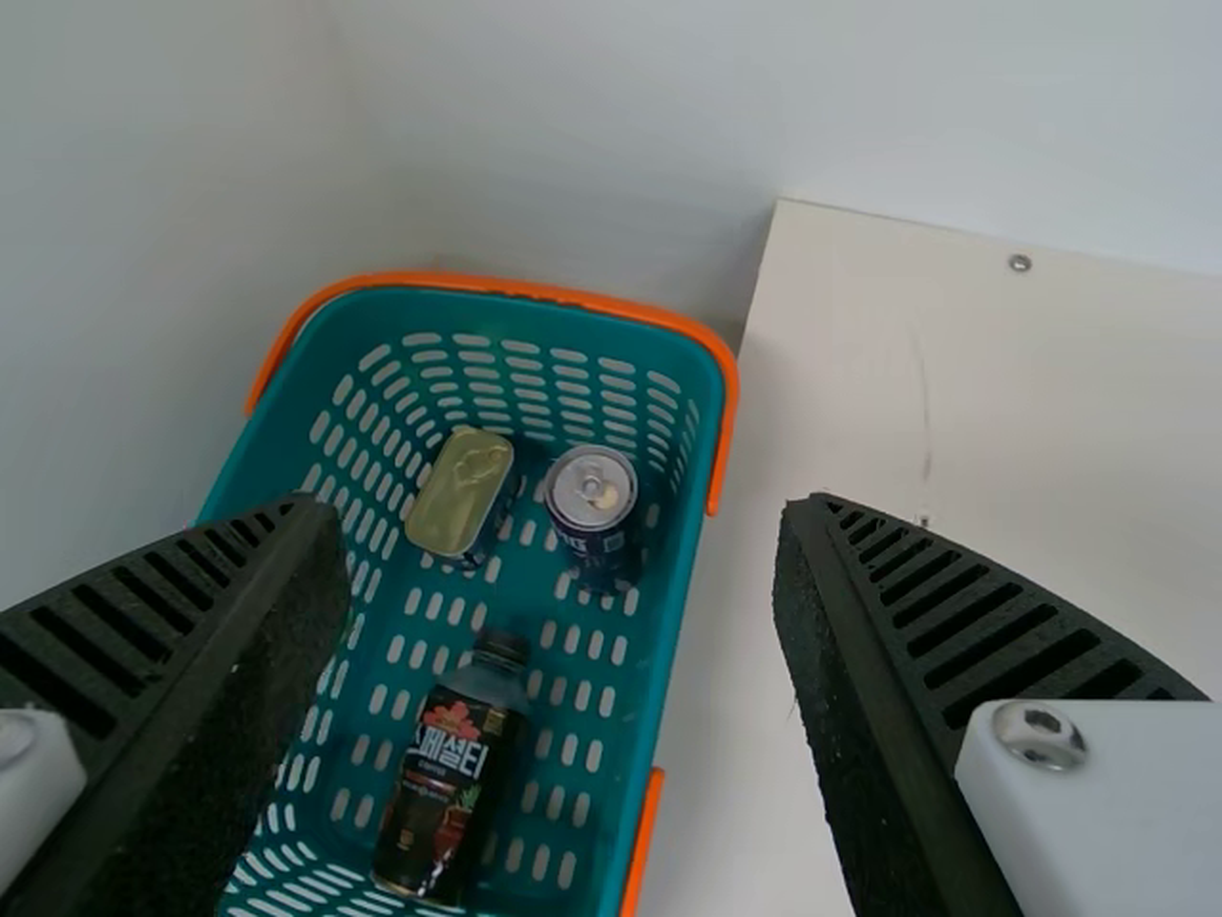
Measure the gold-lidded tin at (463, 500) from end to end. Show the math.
True size: about 10.5 cm
Edges: (438, 556), (494, 434)
Size in the image = sqrt((494 - 438)^2 + (556 - 434)^2) = 134 px
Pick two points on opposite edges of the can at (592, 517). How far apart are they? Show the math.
True size: about 4.4 cm
Edges: (553, 519), (629, 517)
Size in the image = sqrt((629 - 553)^2 + (519 - 517)^2) = 76 px
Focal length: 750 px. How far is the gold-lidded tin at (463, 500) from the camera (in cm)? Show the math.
Depth = focal length * true size / size in the image = 750 * 10.5 / 134 = 58.8 cm
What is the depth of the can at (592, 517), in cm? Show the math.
Depth = focal length * true size / size in the image = 750 * 4.4 / 76 = 43.4 cm
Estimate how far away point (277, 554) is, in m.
0.100
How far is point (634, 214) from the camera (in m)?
0.602
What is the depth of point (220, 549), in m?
0.102
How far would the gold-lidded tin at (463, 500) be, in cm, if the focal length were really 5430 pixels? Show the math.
Depth = focal length * true size / size in the image = 5430 * 10.5 / 134 = 425.5 cm
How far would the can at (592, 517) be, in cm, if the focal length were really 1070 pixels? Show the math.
Depth = focal length * true size / size in the image = 1070 * 4.4 / 76 = 61.9 cm
